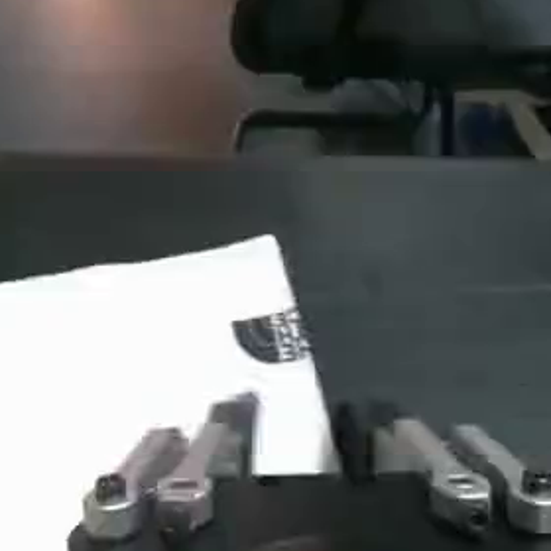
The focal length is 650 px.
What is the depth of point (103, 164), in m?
0.33
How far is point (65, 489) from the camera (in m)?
0.20
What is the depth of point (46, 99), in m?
2.06
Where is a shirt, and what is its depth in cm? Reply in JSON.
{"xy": [14, 410], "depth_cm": 21.9}
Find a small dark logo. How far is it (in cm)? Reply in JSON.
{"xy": [268, 339], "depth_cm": 23.8}
